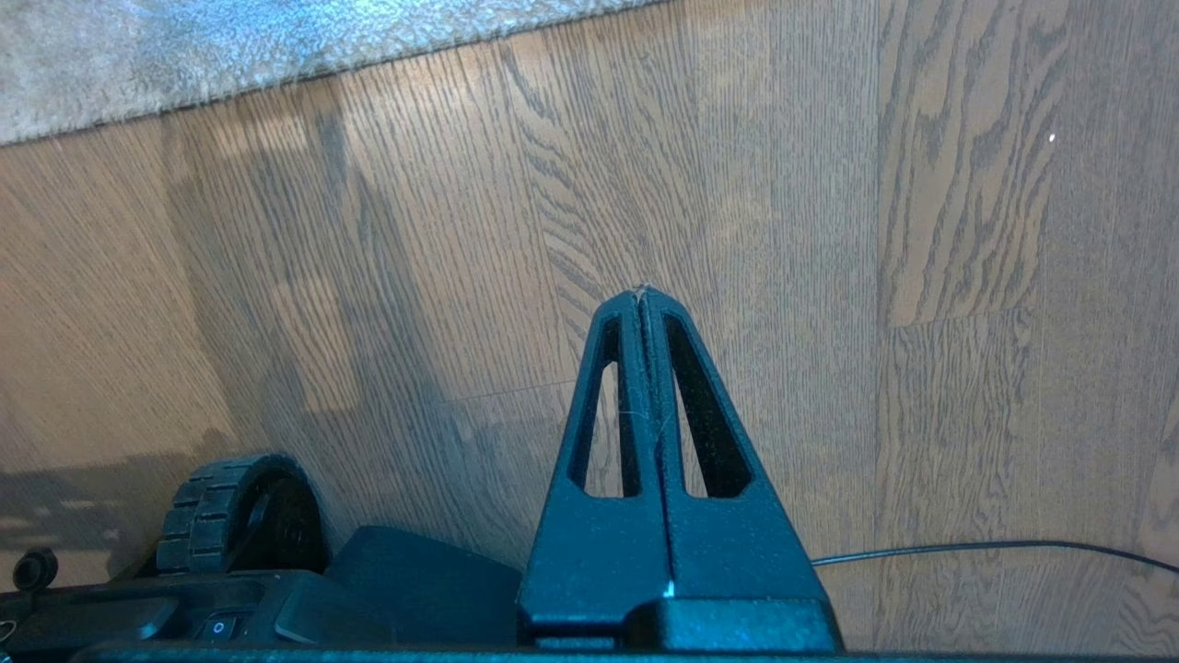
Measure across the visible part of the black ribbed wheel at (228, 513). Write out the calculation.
True size ≈ 12.4 cm
Edge pixels: (167, 514), (318, 512)
Apparent size = √((318 - 167)² + (514 - 512)²) = 151 px
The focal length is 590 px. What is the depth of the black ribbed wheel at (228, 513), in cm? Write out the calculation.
Depth = focal length · true size / apparent size = 590 · 12.4 / 151 = 48.5 cm
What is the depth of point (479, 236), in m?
0.46
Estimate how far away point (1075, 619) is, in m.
0.62
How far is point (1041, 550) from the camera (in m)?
0.58
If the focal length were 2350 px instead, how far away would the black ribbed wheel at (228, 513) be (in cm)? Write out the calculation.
Depth = focal length · true size / apparent size = 2350 · 12.4 / 151 = 193.0 cm
